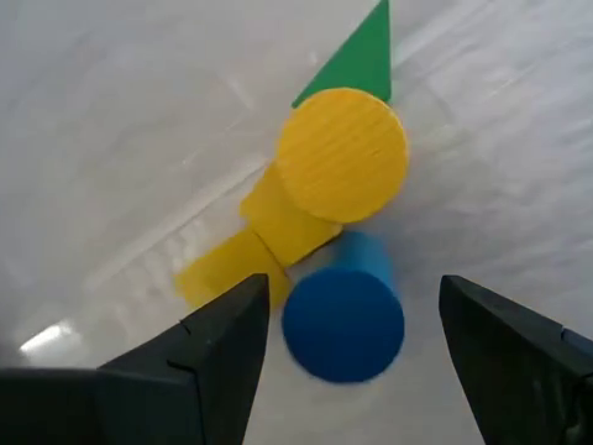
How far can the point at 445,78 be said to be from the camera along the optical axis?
0.143 metres

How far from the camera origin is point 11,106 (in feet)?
0.560

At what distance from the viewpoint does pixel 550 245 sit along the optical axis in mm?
143

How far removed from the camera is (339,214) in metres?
0.099

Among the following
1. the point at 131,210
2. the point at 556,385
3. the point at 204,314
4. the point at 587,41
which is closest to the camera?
the point at 556,385

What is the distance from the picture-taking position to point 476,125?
0.143 m

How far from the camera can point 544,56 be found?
138 mm

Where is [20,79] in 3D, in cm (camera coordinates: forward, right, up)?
(16.9, -11.5, 5.9)

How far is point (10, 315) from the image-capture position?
0.598 ft

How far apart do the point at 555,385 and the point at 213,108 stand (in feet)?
0.461

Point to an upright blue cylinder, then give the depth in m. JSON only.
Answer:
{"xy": [344, 324], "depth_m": 0.092}

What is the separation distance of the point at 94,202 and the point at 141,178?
0.94 inches

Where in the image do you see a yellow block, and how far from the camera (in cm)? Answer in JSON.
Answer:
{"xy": [242, 247], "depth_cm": 14.7}

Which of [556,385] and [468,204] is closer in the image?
[556,385]

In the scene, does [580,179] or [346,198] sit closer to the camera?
[346,198]

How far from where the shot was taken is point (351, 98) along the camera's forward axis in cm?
9.5

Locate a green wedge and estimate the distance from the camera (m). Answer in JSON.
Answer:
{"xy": [355, 62], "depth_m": 0.127}

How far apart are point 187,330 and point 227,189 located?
9.4cm

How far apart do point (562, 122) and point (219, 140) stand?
126 millimetres

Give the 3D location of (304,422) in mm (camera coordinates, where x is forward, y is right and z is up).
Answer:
(166, 3, -84)

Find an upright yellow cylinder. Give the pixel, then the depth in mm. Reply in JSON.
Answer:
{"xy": [342, 156], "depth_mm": 97}
